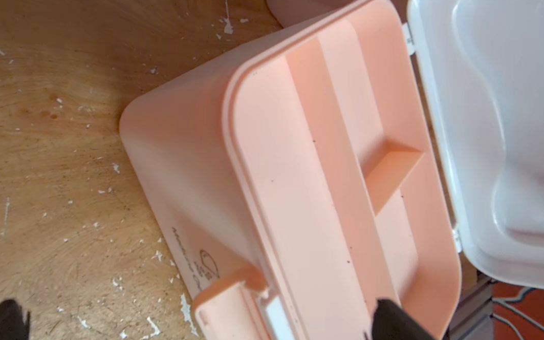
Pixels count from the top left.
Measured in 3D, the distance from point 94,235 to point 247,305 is 117 mm.
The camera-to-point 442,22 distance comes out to 254 mm.
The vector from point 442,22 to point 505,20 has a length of 33 mm.
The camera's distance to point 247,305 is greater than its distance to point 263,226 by 25 mm.
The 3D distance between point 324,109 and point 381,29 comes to 75 mm.
